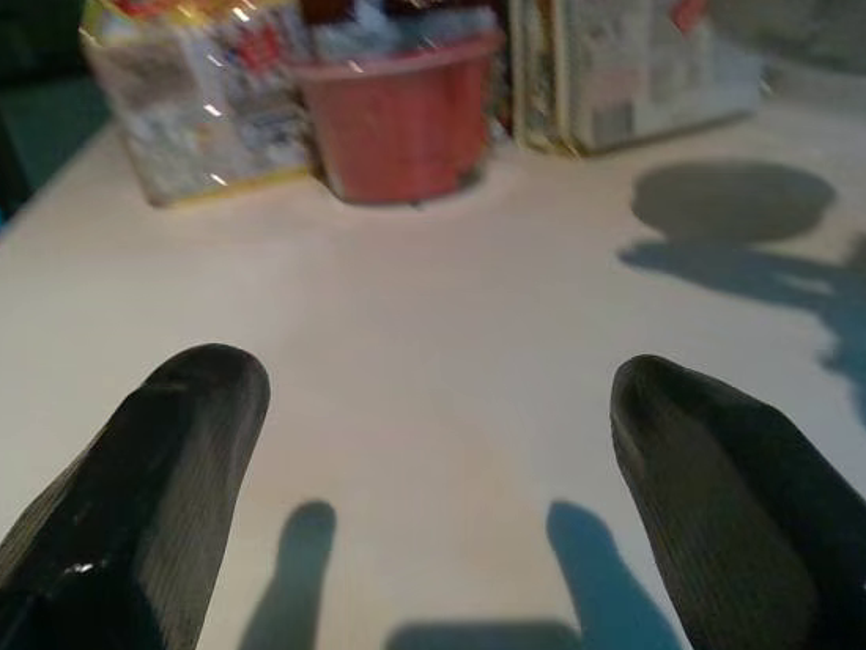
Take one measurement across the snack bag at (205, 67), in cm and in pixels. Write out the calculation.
Actual size ≈ 13.7 cm
Edge pixels: (105, 91), (308, 44)
Size in pixels = sqrt((308 - 105)^2 + (91 - 44)^2) = 208 px
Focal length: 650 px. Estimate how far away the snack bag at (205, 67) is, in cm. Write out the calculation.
Depth = focal length * actual size / size in pixels = 650 * 13.7 / 208 = 42.8 cm
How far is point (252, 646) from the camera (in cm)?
14.6
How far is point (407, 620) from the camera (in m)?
0.145
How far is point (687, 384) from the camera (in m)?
0.085
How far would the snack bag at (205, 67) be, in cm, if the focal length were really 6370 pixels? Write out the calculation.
Depth = focal length * actual size / size in pixels = 6370 * 13.7 / 208 = 419.6 cm
